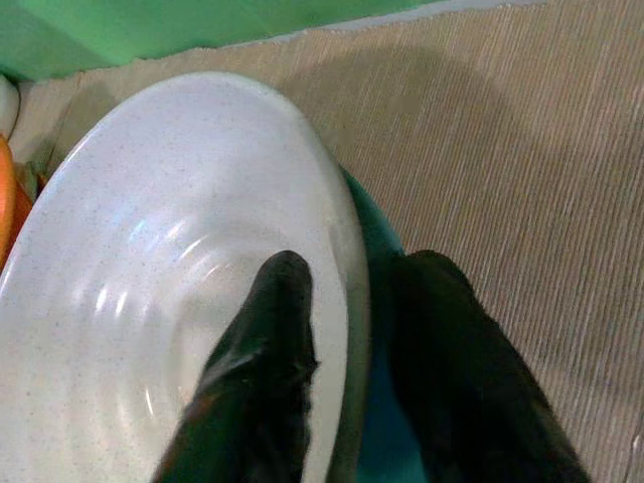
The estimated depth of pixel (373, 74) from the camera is 17.2 centimetres.
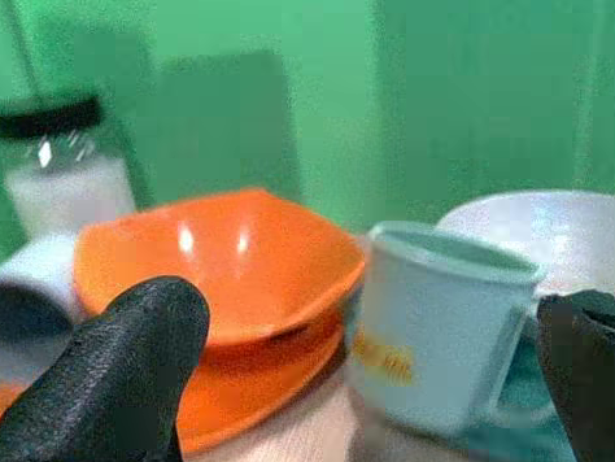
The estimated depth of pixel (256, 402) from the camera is 28.9 centimetres.
